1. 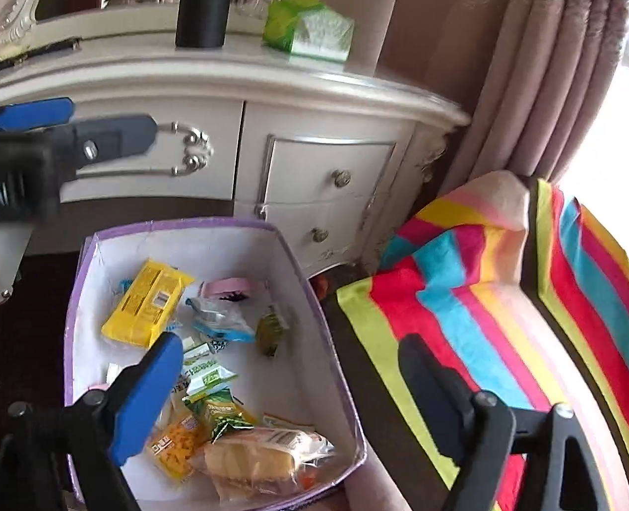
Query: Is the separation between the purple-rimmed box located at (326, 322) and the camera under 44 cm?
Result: Yep.
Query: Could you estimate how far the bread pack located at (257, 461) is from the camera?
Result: Around 20.2 cm.
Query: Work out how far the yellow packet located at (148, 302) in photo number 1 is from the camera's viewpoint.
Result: Around 30.0 cm.
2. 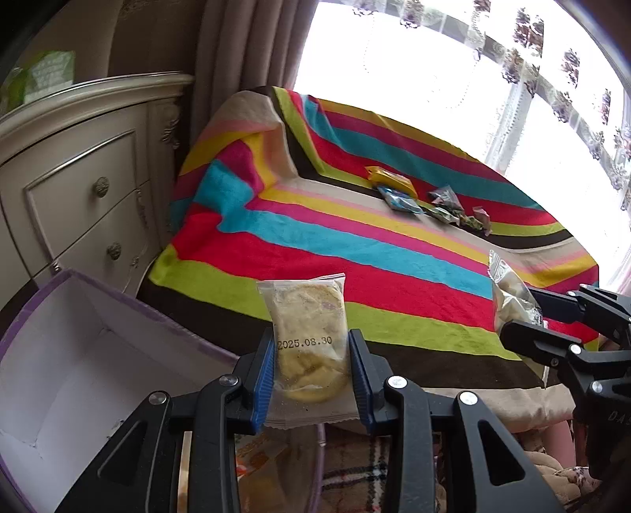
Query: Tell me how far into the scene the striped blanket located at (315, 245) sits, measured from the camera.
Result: Around 30.7 cm.
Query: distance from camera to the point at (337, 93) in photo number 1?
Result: Around 30.6 cm.
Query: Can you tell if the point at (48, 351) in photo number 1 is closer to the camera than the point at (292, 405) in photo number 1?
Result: Nope.
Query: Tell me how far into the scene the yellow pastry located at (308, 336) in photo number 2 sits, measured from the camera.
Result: Around 11.1 cm.
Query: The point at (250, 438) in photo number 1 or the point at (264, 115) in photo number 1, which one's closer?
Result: The point at (250, 438) in photo number 1.
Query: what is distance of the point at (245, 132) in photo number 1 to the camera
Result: Around 35.0 cm.
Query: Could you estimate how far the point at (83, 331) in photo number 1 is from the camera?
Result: Around 24.2 cm.
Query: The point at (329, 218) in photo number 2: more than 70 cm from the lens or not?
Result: Nope.
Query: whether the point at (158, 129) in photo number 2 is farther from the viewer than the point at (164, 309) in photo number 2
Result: Yep.
